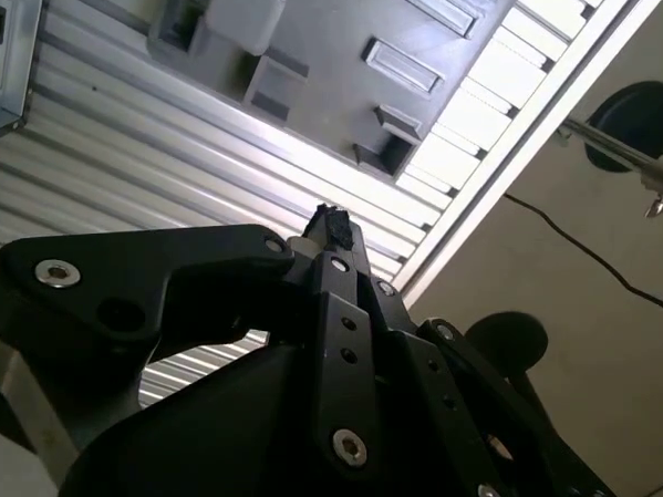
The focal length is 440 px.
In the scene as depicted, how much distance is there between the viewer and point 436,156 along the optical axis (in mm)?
366

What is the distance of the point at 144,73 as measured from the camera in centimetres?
32.4

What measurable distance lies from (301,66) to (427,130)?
0.110m

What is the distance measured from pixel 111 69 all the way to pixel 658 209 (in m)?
0.566

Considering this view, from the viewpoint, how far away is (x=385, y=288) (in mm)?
125

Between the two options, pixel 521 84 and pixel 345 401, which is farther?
pixel 521 84

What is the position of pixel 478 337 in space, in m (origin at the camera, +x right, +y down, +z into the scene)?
(0.524, 0.315, 1.565)

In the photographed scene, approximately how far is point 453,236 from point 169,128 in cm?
26.3

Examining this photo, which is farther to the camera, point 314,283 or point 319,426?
point 314,283

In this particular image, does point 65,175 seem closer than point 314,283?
No

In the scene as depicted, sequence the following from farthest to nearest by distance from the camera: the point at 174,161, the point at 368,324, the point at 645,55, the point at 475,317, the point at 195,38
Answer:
the point at 475,317, the point at 645,55, the point at 174,161, the point at 195,38, the point at 368,324

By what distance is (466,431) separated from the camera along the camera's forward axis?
7.7 centimetres

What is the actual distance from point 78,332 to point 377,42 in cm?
29.6

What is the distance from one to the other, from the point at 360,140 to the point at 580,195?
1.166 m

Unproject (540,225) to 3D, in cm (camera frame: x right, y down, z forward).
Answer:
(63.1, -7.0, 133.0)

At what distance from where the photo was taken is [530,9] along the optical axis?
310 mm

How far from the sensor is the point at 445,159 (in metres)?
0.368

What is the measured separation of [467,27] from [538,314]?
4.698 ft

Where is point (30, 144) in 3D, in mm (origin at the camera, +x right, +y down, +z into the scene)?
(-245, -85, 347)

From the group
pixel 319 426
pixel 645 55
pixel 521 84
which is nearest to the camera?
pixel 319 426

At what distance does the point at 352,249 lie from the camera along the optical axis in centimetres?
13.9

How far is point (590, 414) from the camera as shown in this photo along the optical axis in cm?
186.3

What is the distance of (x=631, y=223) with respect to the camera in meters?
1.343
